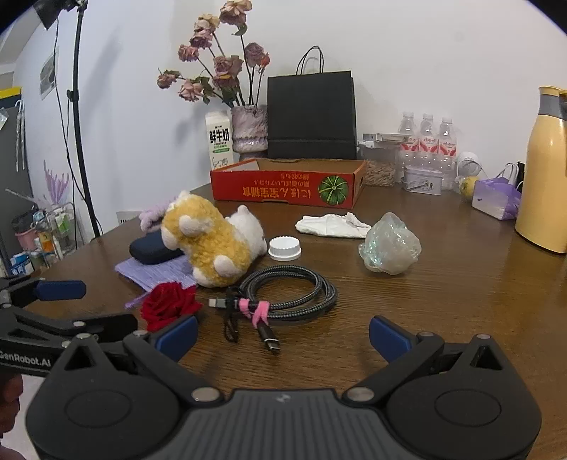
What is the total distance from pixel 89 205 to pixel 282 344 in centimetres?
93.1

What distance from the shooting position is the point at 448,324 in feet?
0.66

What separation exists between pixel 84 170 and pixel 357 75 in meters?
0.96

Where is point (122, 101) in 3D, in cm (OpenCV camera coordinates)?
(-77.0, -73.1, 91.2)

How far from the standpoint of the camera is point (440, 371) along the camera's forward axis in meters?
0.08

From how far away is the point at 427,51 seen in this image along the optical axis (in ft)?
1.72

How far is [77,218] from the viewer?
1.37 meters

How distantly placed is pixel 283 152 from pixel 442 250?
0.54 m

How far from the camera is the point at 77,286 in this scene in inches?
7.08

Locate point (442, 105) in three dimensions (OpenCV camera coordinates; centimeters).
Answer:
(47.4, -45.2, 59.5)

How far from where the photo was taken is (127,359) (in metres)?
0.07

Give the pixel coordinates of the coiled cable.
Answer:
(283, 293)

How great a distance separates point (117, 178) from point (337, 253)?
1289 millimetres

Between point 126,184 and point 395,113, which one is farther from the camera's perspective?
point 126,184

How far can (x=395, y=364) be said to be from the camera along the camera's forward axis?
6.7 centimetres

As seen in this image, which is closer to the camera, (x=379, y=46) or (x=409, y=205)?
(x=409, y=205)

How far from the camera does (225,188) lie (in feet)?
1.87

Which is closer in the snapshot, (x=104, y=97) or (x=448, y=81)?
(x=448, y=81)
